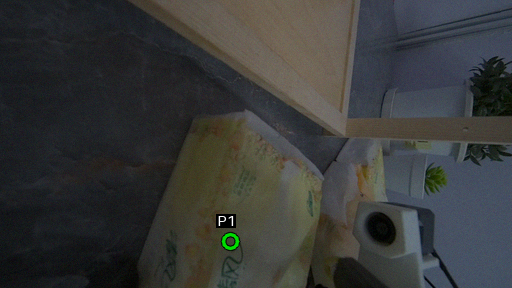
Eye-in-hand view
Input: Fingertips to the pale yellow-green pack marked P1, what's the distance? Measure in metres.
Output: 0.020 m
